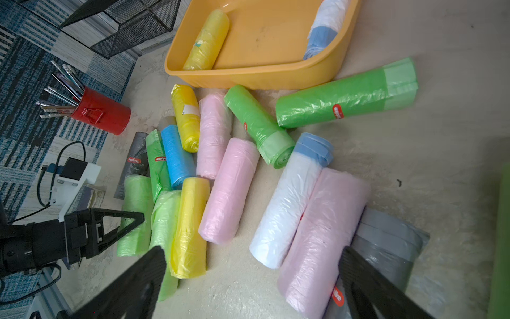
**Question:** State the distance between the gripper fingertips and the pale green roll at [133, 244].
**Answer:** 312 millimeters

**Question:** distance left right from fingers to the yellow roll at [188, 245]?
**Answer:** left 92 millimeters

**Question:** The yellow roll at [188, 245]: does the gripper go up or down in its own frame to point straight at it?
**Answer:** down

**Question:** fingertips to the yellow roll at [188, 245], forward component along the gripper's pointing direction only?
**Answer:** 114 millimeters

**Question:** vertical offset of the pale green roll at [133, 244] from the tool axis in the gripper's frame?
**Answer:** down 176 millimeters

